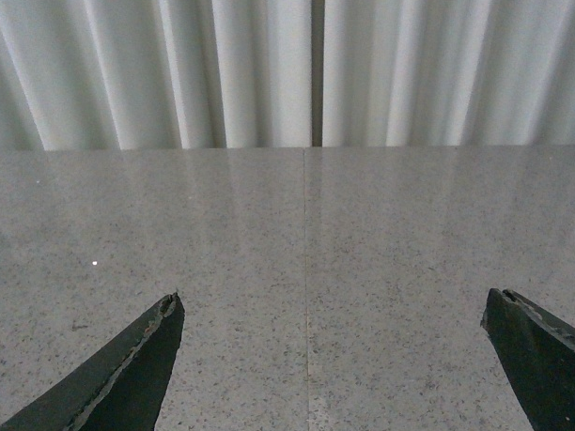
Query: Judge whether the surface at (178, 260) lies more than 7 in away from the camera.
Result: yes
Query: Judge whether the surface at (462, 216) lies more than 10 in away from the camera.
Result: yes
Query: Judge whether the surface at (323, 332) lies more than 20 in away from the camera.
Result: no
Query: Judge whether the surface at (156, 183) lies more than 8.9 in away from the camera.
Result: yes
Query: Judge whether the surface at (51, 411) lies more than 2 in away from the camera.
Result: yes
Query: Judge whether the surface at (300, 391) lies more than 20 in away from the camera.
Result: no
